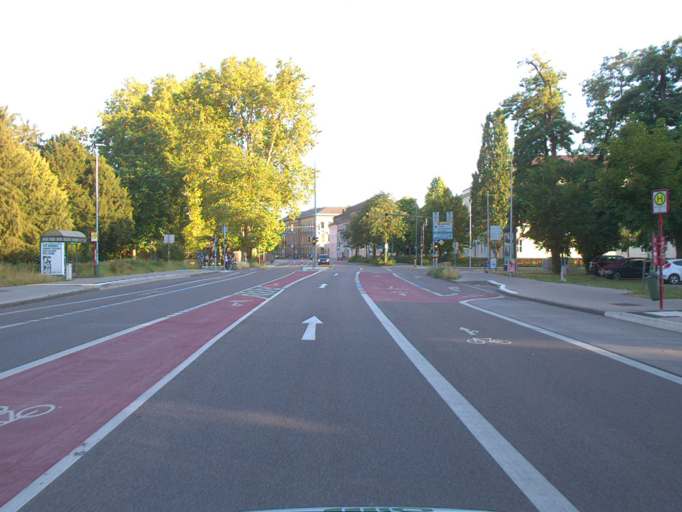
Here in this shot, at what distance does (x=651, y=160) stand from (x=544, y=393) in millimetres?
20144

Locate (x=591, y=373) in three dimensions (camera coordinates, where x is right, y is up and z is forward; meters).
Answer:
(3.30, -1.47, 9.04)

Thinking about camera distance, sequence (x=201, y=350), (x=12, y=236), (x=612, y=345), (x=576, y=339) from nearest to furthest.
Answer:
1. (x=201, y=350)
2. (x=612, y=345)
3. (x=576, y=339)
4. (x=12, y=236)

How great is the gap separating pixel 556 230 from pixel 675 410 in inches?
1716

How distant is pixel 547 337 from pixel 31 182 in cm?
7028

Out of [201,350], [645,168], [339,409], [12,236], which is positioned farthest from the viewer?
[12,236]

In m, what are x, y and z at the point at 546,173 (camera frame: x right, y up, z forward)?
(14.96, 5.68, 50.05)

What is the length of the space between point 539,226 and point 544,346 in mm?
46655

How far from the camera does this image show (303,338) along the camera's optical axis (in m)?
12.2

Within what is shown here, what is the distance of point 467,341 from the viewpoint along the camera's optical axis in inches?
479

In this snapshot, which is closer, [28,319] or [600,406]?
[600,406]

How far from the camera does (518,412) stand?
6679 mm

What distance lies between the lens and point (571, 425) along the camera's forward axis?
6.18m

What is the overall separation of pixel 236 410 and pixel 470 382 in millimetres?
3067

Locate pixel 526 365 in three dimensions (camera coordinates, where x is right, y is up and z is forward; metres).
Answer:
(2.58, -1.46, 9.58)

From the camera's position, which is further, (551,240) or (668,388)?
(551,240)

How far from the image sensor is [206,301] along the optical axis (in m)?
22.5

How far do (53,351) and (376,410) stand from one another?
6.39 m

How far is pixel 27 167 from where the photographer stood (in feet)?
239

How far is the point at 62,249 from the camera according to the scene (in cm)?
4186

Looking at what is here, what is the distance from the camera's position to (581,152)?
55.8 metres

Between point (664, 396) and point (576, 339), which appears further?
point (576, 339)

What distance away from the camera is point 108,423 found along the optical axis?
604 cm
